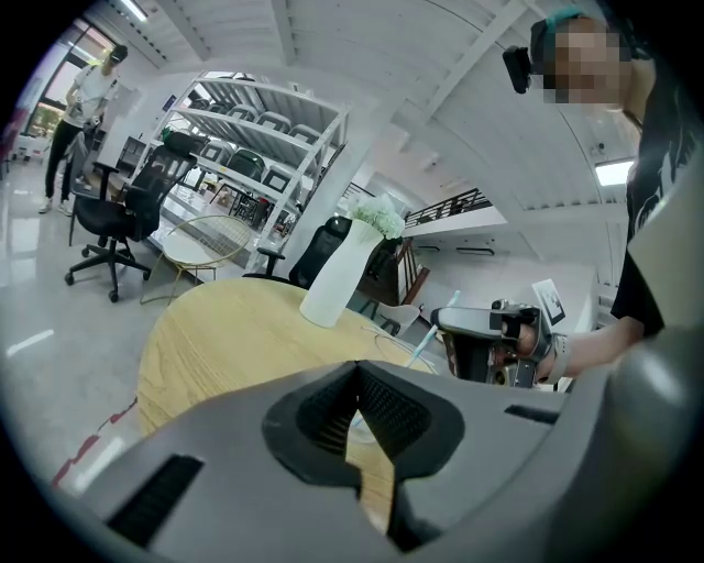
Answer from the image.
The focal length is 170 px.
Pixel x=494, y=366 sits 17.4 cm from the camera.
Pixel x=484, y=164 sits 160.1 cm from the camera.
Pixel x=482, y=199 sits 320.6 cm from the camera.
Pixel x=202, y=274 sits 108.0 cm from the camera.
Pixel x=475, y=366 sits 18.5 cm from the camera.
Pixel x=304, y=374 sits 8.4 cm from the camera.
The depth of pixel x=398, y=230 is 32.8 cm.
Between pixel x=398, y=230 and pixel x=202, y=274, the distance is 151.2 cm.
